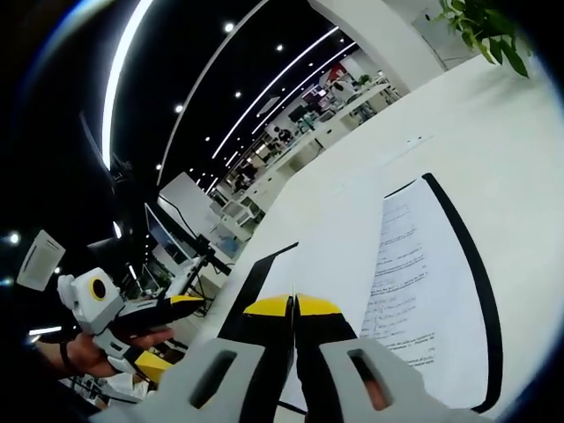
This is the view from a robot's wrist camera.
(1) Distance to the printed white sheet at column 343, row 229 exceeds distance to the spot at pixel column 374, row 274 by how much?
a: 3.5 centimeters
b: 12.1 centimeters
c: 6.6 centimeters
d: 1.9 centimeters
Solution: b
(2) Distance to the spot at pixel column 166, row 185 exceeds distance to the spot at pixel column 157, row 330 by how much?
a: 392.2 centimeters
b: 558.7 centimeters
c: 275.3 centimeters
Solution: a
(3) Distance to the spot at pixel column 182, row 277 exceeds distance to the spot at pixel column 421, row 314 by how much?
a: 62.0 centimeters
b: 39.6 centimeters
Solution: b
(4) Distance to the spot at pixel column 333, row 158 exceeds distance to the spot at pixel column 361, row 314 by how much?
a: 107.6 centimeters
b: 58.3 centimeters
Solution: b
